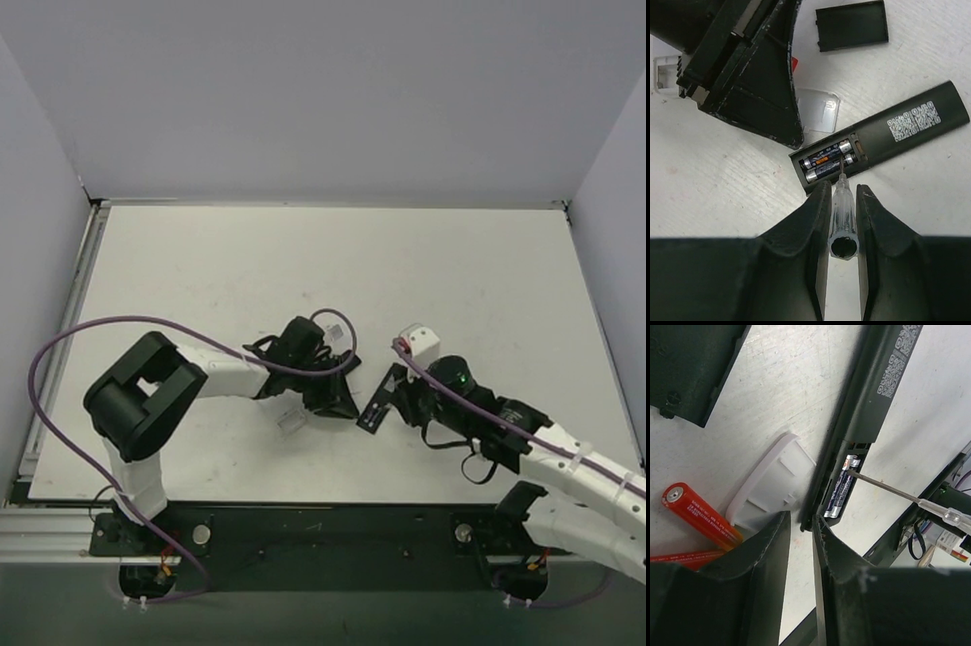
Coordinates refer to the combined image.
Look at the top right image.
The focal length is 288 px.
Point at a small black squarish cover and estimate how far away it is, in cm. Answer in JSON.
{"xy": [852, 26], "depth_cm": 25.4}
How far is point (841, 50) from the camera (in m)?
0.26
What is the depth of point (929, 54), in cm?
25.0
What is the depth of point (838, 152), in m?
0.24
